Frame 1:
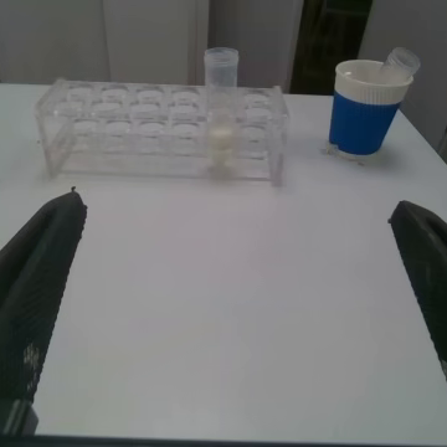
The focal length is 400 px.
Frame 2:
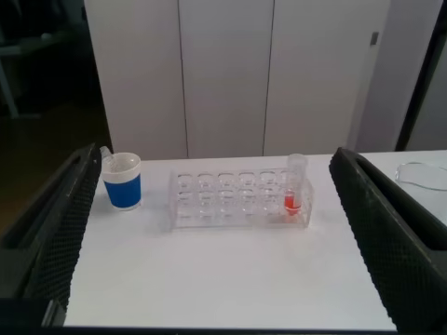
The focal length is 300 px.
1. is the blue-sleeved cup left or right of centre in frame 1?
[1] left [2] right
2
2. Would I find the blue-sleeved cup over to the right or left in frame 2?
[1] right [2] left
2
